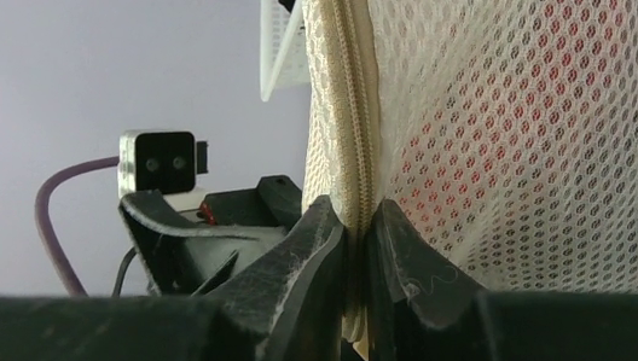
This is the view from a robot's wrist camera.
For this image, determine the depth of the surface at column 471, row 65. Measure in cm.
13.2 centimeters

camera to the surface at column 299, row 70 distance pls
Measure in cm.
55.2 centimeters

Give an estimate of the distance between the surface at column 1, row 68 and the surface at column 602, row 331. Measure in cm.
76.5 centimeters

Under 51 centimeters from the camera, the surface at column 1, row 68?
nope

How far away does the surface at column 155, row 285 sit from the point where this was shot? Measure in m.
0.279 meters

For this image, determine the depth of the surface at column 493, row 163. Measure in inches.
5.4 inches

